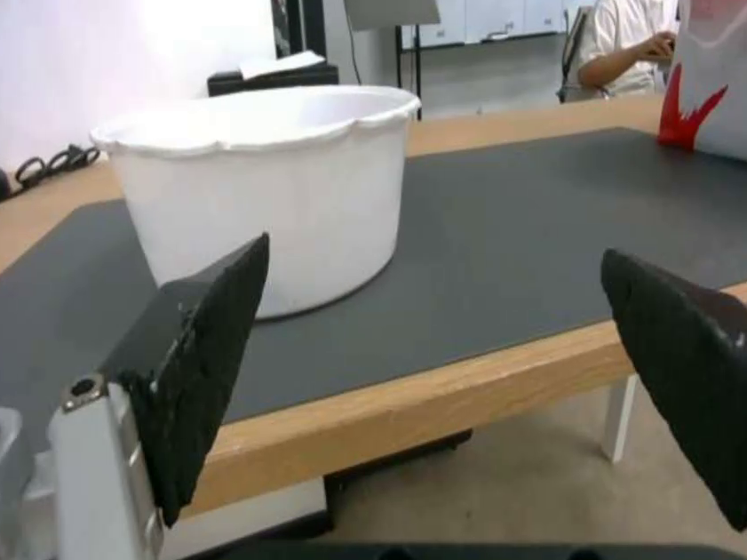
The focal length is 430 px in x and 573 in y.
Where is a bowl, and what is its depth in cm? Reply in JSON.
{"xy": [258, 181], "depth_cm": 25.6}
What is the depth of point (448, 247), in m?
0.385
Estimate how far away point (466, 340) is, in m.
0.276
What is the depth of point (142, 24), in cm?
72.3
